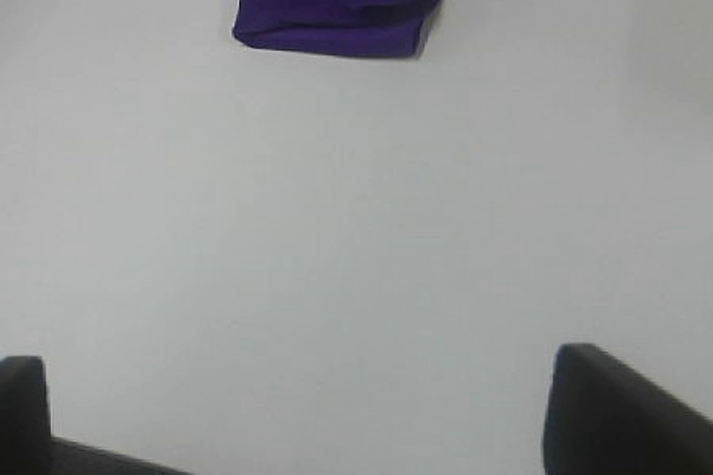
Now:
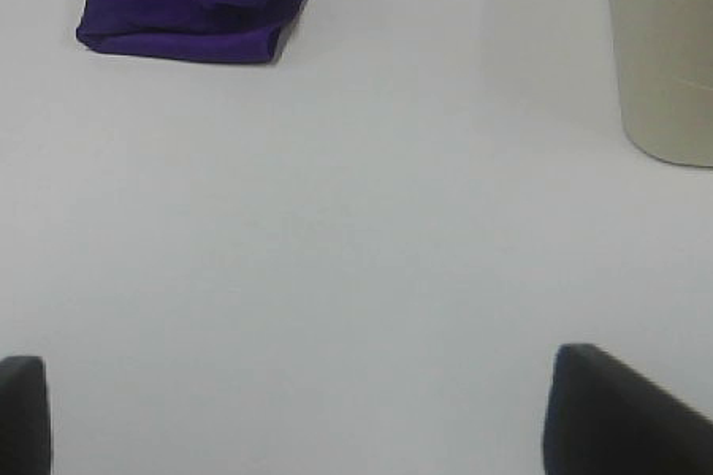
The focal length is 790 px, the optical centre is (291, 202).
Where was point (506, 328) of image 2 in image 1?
[640, 338]
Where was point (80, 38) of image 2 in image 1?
[235, 36]
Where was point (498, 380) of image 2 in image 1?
hidden
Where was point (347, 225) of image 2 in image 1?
[489, 230]
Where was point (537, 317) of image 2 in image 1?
[671, 328]
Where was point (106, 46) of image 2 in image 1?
[259, 42]
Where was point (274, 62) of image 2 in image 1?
[417, 55]
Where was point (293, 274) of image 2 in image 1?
[439, 277]
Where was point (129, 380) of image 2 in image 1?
[298, 372]
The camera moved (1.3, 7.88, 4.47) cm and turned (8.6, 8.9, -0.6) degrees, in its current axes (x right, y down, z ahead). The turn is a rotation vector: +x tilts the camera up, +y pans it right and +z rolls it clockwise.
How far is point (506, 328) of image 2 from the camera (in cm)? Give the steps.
In image 1: (640, 338)
Lens distortion: small
Corrected for the turn = (640, 338) rotated by (-8.6, -8.9, 0.6) degrees = (509, 456)
Parallax in y = 456 − 328 = 128 px
Pixels from centre = 456 − 202 = 254 px
Depth = (focal length × move down − pixels from centre × move ahead) / parallax = (790 × 7.88 − 254 × 4.47) / 128 = (6225.2 − 1135.38) / 128 = 5089.82 / 128 = 39.8 cm
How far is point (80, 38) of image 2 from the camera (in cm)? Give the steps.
In image 1: (235, 36)
Lens distortion: small
Corrected for the turn = (235, 36) rotated by (-8.6, -8.9, 0.6) degrees = (113, 154)
Parallax in y = 154 − 38 = 116 px
Pixels from centre = 154 − 202 = -48 px
Depth = (focal length × move down − pixels from centre × move ahead) / parallax = (790 × 7.88 − (-48) × 4.47) / 116 = (6225.2 − (-214.56)) / 116 = 6439.76 / 116 = 55.5 cm
